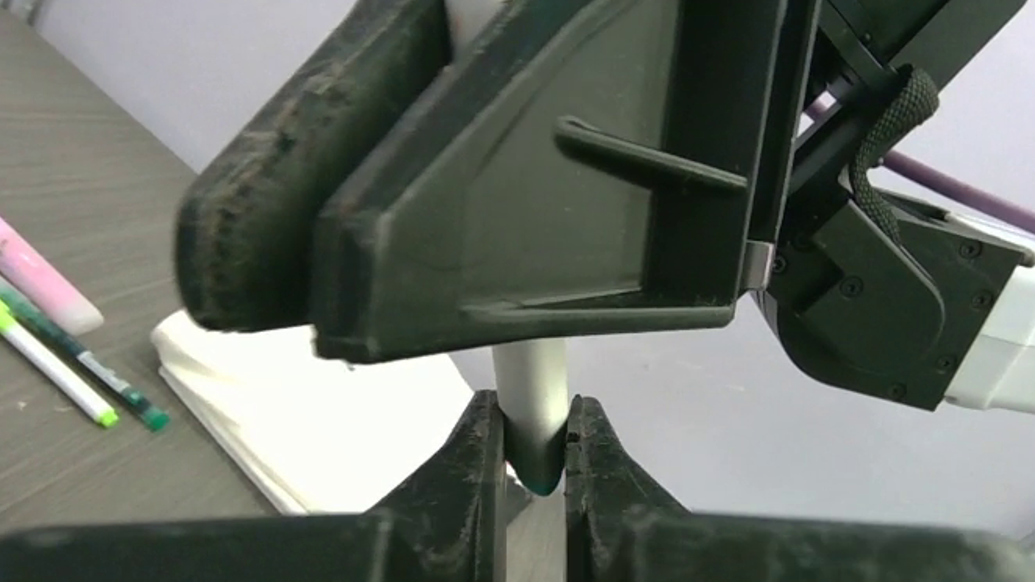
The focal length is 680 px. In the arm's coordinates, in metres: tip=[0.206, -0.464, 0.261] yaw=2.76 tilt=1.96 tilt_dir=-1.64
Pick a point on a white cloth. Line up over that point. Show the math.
White cloth: pixel (330, 429)
Spot straight below the gripper: (532, 413)
Offset right in the image ~ -0.020 m
Offset up in the image ~ 0.246 m, ignoring height (the point only appears below the landing spot because of the viewpoint)
Image right, in the arm's axes = (cos(yaw), sin(yaw)) = (cos(2.76), sin(2.76)) = (-0.928, 0.372)
Image up, in the arm's axes = (-sin(yaw), cos(yaw)) = (-0.372, -0.928)
Move = offset right * image right + offset up * image up = -0.020 * (-0.928, 0.372) + 0.246 * (-0.372, -0.928) = (-0.073, -0.236) m
New position = tip + move = (0.206, -0.464) + (-0.073, -0.236) = (0.133, -0.700) m
Distance to move = sqrt((-0.073)**2 + (-0.236)**2) = 0.247 m
Lined up already (within 0.02 m)? 0.247 >= 0.02, so no
